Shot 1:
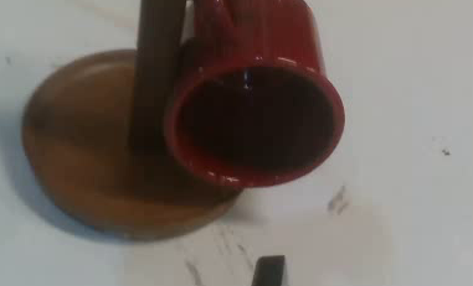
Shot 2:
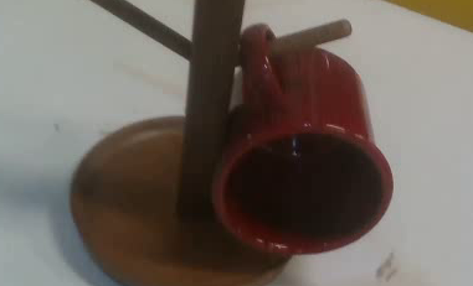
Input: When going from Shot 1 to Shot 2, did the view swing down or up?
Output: up
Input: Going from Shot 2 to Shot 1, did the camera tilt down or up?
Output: down
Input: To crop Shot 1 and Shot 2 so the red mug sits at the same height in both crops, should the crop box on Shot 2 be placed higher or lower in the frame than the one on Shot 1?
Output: lower
